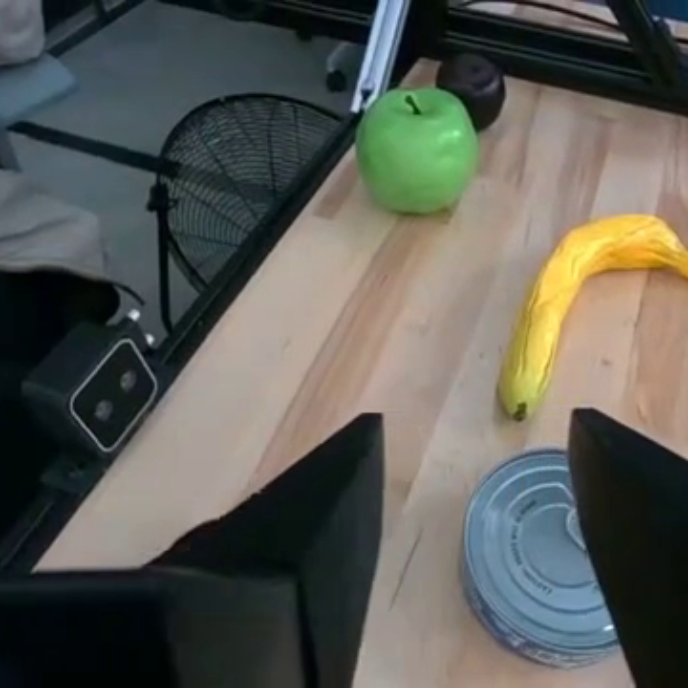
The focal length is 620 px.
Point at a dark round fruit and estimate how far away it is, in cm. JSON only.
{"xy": [469, 75], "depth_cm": 46.1}
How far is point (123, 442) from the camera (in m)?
0.299
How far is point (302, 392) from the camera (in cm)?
33.1
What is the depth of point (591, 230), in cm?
37.2
